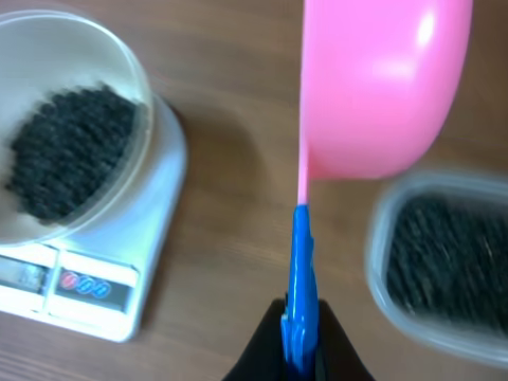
Laterally, the scale at (70,282) lies away from the gripper tips by nineteen centimetres left.
Depth-wise, along the approach, the scale at (70,282) lies in front of the fingers by fifteen centimetres.
